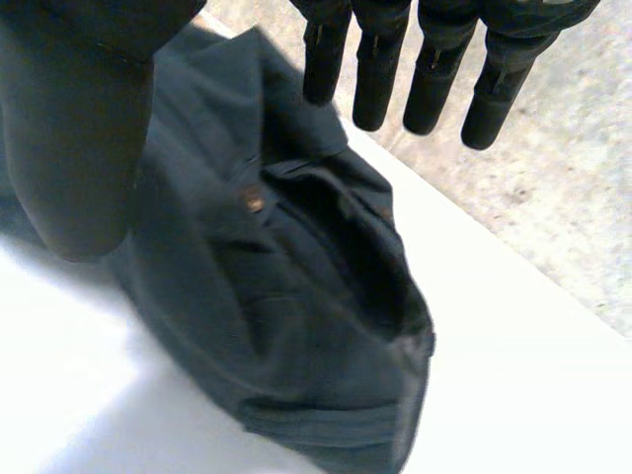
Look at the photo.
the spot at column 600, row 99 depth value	50.9 centimeters
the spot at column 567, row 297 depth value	55.9 centimeters
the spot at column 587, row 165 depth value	53.2 centimeters
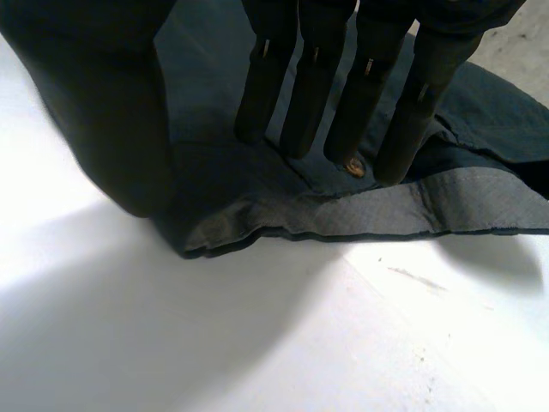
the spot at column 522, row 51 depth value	52.7 centimeters
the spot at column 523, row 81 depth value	53.5 centimeters
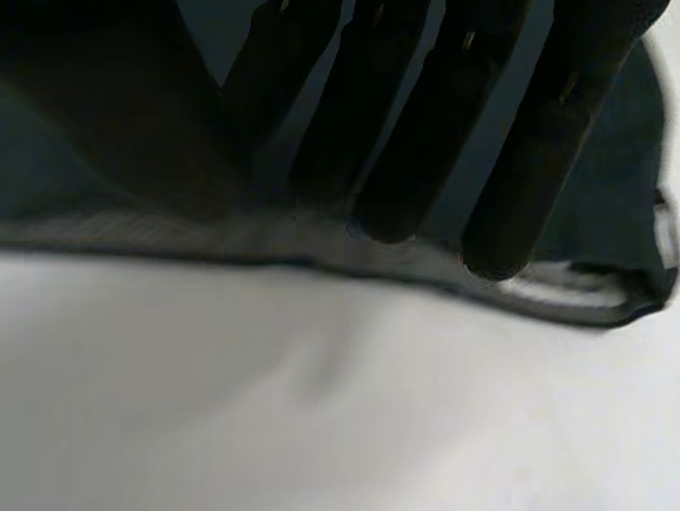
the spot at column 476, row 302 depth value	25.3 centimeters
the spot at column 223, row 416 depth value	18.2 centimeters
